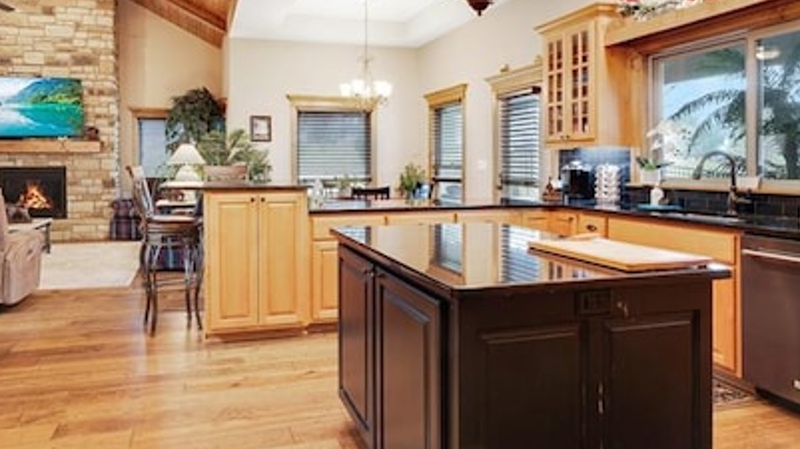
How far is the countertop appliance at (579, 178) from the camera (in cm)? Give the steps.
Edge pixels: (579, 162), (579, 201)
Physical size ≈ 32.9 cm
Size in pixels = 201 − 162 = 39 px
Focal length ≈ 540 px
Depth = focal length × physical size / size in pixels = 540 × 32.9 / 39 = 455.5 cm
